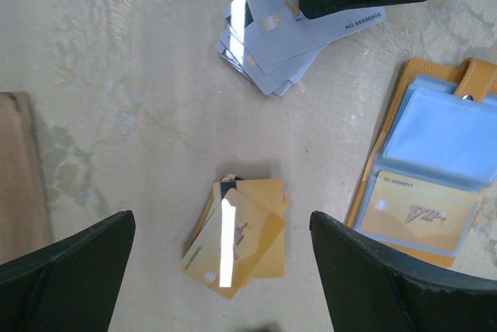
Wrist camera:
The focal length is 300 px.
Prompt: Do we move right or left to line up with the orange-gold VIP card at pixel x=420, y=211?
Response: right

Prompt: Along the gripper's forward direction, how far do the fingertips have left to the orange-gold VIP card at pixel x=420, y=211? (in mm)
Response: approximately 56 mm

